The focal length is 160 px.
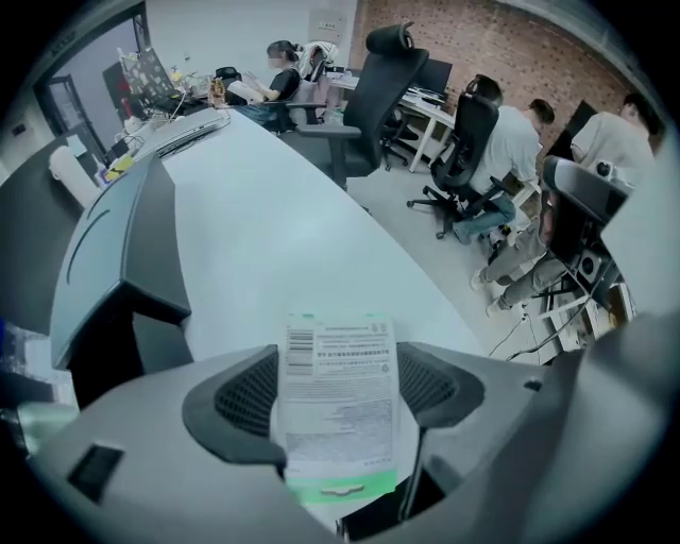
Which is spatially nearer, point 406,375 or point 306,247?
point 406,375

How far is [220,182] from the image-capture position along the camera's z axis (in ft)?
0.577

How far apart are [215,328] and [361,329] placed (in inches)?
4.36

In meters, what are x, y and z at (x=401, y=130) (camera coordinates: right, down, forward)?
(0.619, -1.420, 1.255)

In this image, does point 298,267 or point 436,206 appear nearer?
point 298,267

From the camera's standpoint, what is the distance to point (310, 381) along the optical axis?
83mm

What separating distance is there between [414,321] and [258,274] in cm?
13.7

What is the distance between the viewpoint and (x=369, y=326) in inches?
4.08

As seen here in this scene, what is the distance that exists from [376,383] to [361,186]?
63.00 inches

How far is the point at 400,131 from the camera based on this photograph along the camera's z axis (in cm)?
126.4

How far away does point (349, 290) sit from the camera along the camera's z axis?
0.129 m

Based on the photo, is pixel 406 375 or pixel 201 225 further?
pixel 201 225

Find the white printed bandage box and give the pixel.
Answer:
(340,426)

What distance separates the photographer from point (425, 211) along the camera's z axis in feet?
4.476

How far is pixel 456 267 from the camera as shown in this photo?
1.116 meters

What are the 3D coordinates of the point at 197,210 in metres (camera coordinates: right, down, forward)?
(-0.174, -0.072, 0.149)

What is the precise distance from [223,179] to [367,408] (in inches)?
11.62

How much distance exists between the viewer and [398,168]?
1.709 metres
